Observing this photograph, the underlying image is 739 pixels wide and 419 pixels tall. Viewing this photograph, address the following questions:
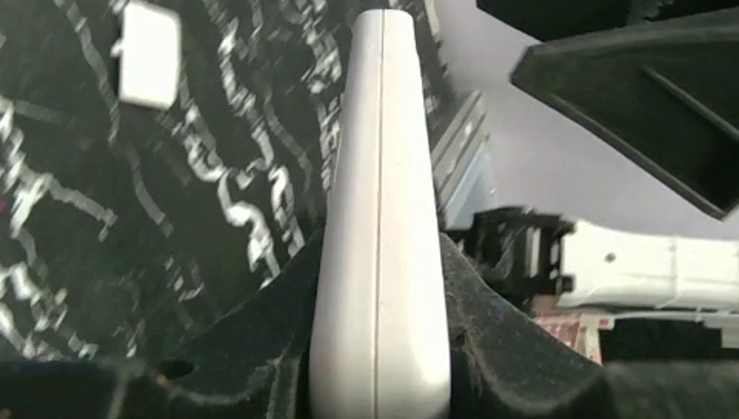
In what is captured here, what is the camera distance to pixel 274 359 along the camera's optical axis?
3.13 inches

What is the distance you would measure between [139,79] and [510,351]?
0.981 ft

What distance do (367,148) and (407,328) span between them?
4.2 centimetres

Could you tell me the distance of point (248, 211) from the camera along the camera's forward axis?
0.42 metres

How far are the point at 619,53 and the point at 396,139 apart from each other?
0.10 meters

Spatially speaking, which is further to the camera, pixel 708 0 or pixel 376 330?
pixel 708 0

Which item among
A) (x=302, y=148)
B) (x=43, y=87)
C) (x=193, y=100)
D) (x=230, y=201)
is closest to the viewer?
(x=43, y=87)

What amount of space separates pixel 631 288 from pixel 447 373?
0.48 m

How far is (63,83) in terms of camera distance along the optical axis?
30.2cm

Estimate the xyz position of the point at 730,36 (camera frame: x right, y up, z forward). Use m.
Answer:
(0.098, 0.047, 0.174)

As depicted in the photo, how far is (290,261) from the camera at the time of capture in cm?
11.8

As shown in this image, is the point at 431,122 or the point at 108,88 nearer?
the point at 108,88

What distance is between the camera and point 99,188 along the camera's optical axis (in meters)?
0.32

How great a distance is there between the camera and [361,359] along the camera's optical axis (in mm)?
77

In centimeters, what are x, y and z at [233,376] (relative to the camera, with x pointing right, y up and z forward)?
(-1.4, -1.7, 7.2)

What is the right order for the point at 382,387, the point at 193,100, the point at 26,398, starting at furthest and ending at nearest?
the point at 193,100, the point at 382,387, the point at 26,398

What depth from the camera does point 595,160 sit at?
799 millimetres

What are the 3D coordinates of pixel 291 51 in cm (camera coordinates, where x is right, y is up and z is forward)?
(-5.4, 11.1, 46.4)

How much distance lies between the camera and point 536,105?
79.0 cm

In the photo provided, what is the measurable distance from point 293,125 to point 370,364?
0.40 m

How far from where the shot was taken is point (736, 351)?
746 millimetres

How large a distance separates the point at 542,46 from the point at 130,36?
0.23 m
